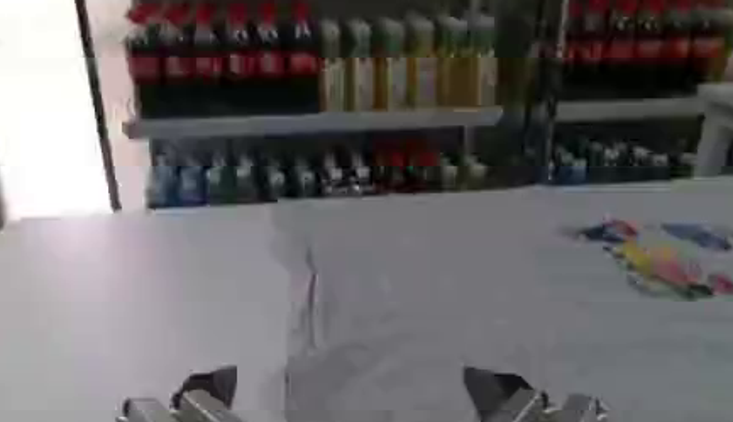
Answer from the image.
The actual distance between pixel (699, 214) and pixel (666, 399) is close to 31.8 cm.
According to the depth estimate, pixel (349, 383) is 32.1 cm from the camera.
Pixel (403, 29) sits 132.7 cm from the camera.
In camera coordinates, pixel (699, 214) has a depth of 57.4 cm.
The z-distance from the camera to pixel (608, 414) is 30.4 cm.
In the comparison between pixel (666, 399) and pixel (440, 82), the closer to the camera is pixel (666, 399).
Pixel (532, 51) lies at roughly 124.6 cm from the camera.
